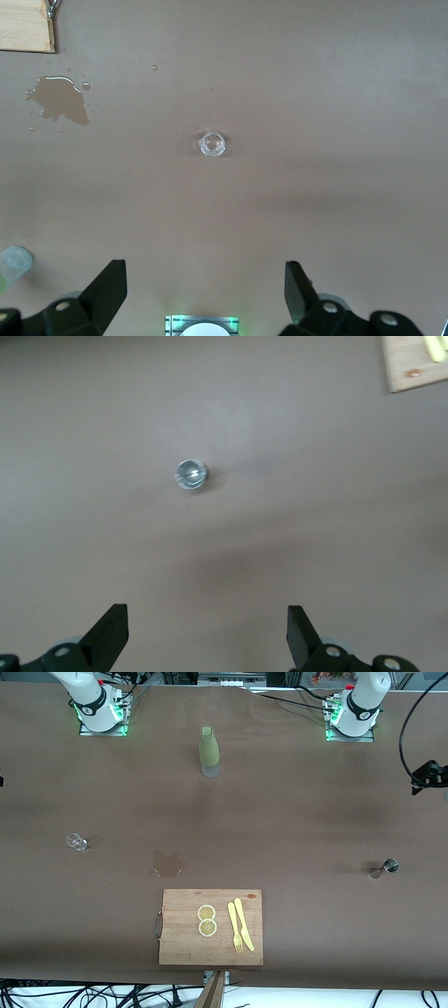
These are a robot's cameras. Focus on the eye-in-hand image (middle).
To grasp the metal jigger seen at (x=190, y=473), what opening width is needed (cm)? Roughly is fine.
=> 6
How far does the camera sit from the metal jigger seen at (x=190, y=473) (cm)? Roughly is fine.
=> 53
